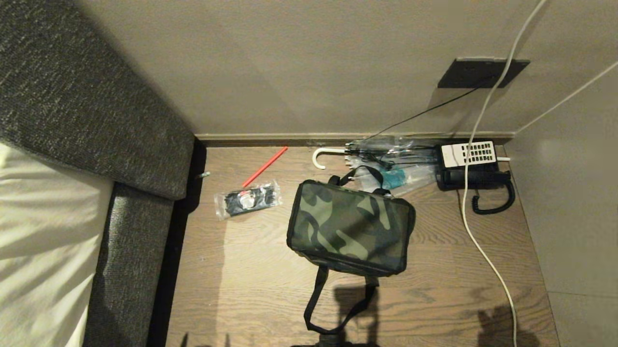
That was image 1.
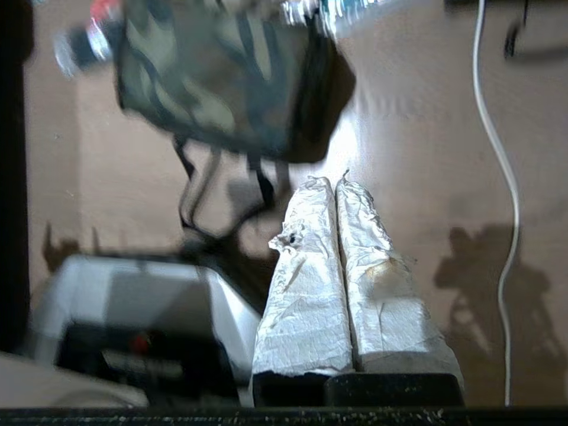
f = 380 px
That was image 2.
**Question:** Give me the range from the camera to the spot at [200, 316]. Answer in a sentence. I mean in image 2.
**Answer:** The spot at [200, 316] is at a depth of 52.2 cm.

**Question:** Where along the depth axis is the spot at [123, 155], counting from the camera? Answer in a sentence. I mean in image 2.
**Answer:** The camera is separated from the spot at [123, 155] by 83.6 cm.

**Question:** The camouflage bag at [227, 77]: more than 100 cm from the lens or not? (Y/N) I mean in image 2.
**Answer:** N

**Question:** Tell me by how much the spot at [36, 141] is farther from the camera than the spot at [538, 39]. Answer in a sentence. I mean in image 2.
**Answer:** The distance from the camera to the spot at [36, 141] exceeds that to the spot at [538, 39] by 28.0 cm.

